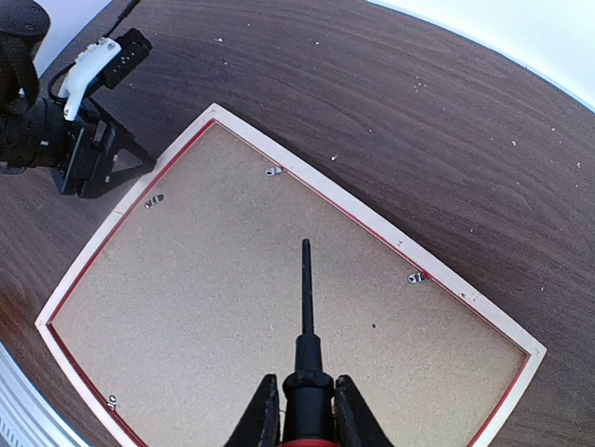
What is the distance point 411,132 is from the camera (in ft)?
1.060

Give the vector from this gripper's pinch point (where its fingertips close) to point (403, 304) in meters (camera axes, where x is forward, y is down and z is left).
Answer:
(0.169, 0.019, -0.087)

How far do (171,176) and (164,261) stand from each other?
0.090 m

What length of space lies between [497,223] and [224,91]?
34.6 centimetres

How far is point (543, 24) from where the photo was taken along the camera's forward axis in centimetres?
29.9

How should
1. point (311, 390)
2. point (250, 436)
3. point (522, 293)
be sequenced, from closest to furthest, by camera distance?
point (250, 436) < point (311, 390) < point (522, 293)

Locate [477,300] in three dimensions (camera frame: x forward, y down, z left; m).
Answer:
(0.256, 0.073, -0.163)

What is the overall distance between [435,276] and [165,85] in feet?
1.296

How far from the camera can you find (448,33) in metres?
0.375

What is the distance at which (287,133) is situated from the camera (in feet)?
1.083

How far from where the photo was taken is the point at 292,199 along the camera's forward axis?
0.296 meters

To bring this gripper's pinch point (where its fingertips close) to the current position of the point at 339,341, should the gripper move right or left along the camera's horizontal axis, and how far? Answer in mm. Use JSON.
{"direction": "right", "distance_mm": 30}

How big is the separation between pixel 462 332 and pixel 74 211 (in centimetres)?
44.7

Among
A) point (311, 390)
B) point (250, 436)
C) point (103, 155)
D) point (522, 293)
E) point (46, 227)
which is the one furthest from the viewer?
point (46, 227)

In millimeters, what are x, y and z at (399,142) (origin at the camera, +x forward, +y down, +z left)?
(320, -85, -104)

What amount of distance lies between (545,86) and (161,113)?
54.4cm

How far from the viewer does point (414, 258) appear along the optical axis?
0.271 metres

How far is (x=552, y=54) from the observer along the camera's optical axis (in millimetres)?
327

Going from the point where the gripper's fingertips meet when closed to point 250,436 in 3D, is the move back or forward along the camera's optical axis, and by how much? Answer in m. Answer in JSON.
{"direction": "back", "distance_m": 0.035}

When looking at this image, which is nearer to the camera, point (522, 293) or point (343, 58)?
point (522, 293)

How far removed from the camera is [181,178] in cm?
31.0

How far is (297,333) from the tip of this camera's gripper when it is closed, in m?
0.172

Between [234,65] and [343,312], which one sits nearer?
[343,312]

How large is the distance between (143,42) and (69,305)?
0.282 meters

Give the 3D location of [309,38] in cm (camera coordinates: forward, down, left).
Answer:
(37.6, -24.6, -0.9)

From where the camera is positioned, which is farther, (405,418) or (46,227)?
(46,227)

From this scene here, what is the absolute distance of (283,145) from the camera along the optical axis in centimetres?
32.6
